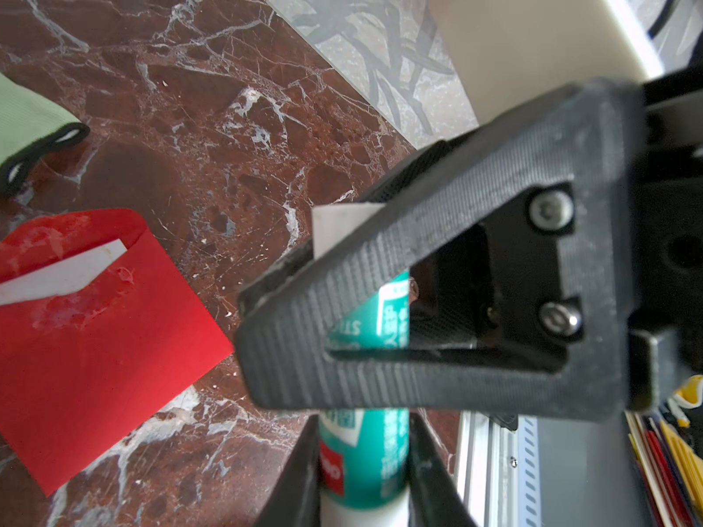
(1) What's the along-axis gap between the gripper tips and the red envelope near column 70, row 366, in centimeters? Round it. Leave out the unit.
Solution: 7
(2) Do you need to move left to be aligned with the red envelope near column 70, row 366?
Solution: Yes.
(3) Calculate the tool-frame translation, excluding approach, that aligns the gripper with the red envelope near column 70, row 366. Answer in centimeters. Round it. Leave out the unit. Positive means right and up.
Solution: (-17, -4)
